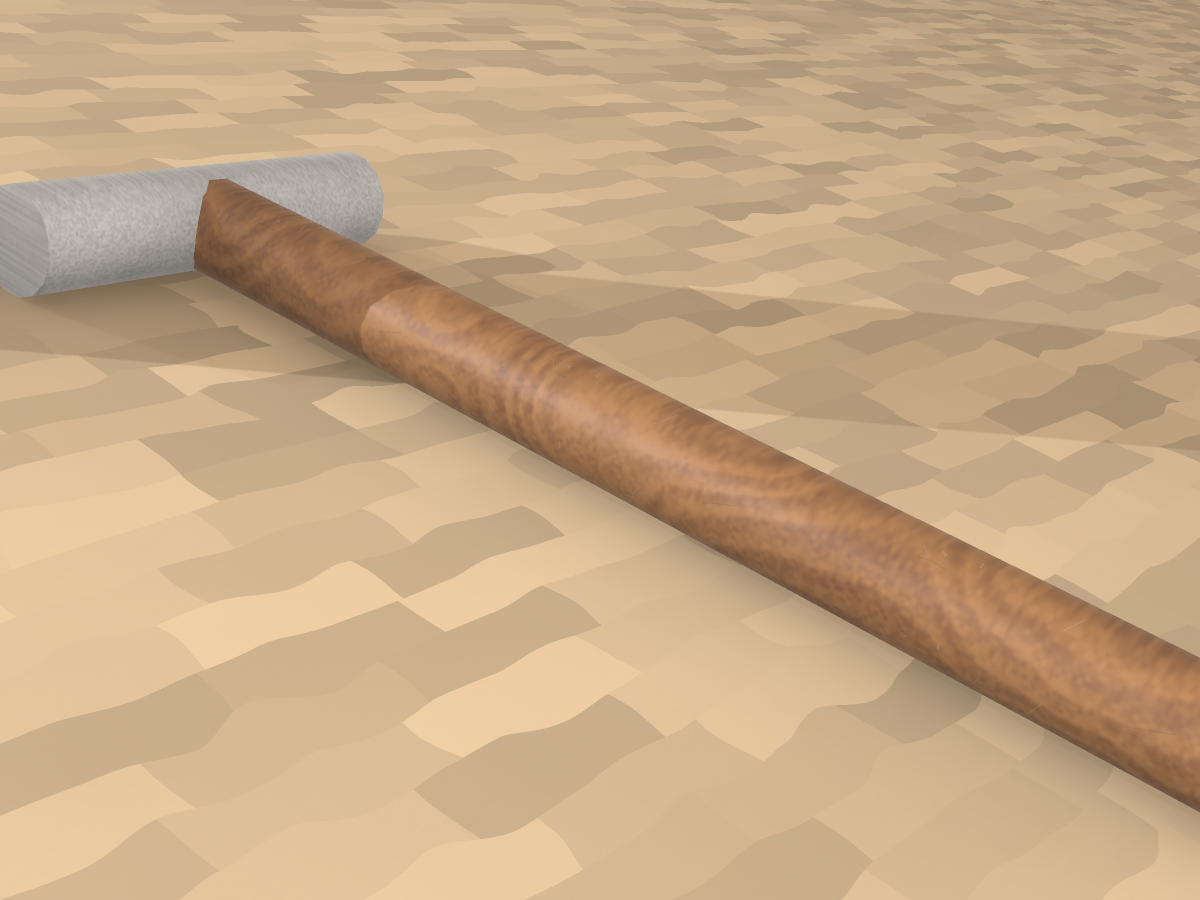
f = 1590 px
The estimated depth of the surface at (422, 548) from the camera is 12.2 in.
Of the surface at (986, 569) and the surface at (68, 239), the one in front from the camera's view is the surface at (986, 569).
Relative to the camera, the surface at (115, 253) sits at a depth of 15.0 in.
The surface at (1165, 673) lies at roughly 11.0 in from the camera.
Along the camera's viewing axis, the surface at (63, 334) is 14.3 in out.
Along the camera's viewing axis, the surface at (985, 538) is 14.7 in out.
